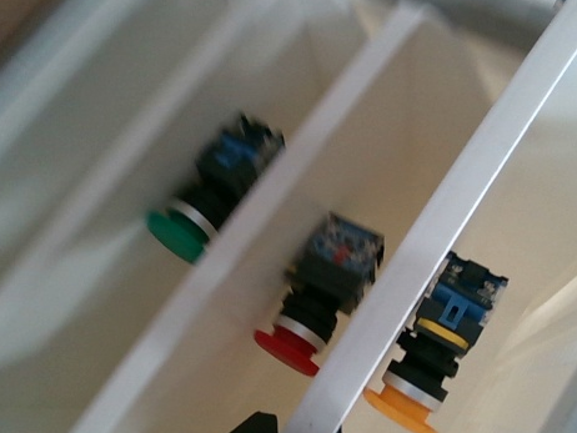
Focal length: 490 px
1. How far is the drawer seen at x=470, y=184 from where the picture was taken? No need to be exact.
13 centimetres
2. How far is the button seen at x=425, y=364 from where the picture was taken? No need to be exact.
19 centimetres
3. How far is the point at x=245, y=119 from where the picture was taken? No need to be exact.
26 centimetres
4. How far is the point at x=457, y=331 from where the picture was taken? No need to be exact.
18 centimetres
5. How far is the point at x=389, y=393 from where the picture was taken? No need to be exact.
19 centimetres
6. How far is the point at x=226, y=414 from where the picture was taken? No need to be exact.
27 centimetres
